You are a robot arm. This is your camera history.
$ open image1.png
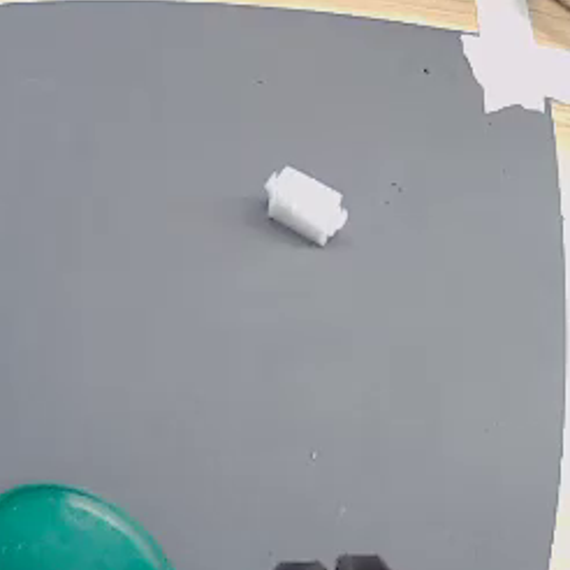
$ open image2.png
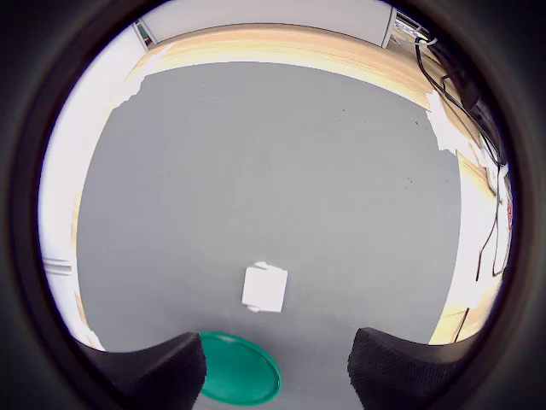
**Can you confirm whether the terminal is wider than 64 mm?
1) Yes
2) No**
2

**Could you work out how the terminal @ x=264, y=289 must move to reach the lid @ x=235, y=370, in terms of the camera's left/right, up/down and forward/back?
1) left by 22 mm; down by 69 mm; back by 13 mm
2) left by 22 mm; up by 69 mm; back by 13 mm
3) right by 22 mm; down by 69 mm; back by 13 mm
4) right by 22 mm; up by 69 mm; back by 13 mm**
1

